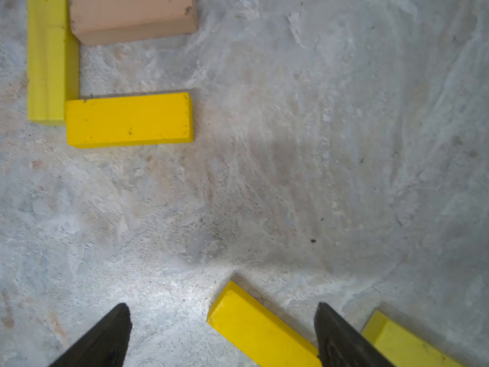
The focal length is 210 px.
Would you say the yellow building block at <53, 45> is left or right of the gripper?
left
How much does the wrist need to advance for the fingertips to be even with the tan block at <106, 22>? Report lengths in cm.
12.0
Depth to the yellow building block at <53, 45>, please. Report lengths in cm.
15.0
My fingers vs the tan block at <106, 22>: how far apart, left to right? Report lengths in cm.
left: 8.2
